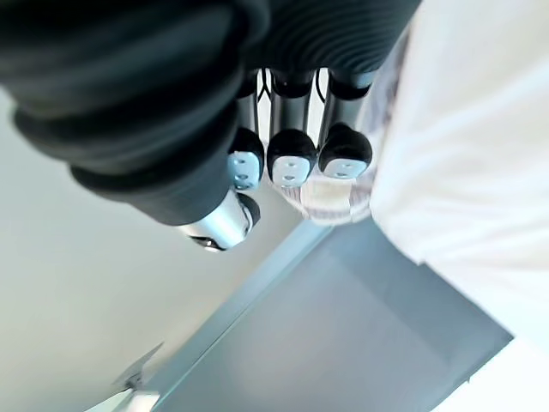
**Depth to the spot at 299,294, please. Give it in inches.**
37.7 inches.

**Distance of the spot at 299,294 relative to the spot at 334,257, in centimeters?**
19.4 centimeters.

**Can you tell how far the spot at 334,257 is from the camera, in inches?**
38.7 inches.

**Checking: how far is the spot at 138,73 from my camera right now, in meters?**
0.047 meters.

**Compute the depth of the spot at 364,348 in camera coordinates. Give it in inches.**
36.2 inches.

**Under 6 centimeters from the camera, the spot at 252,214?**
Nope.

